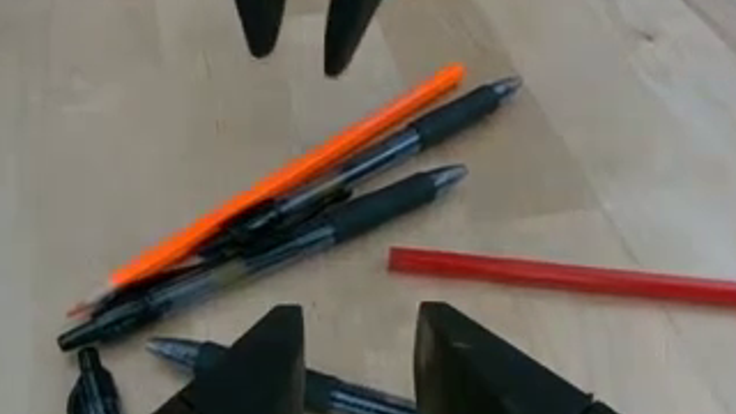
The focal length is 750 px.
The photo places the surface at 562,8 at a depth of 34.1 cm.
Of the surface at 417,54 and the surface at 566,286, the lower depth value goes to the surface at 566,286.
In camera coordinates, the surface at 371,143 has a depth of 27.2 cm.
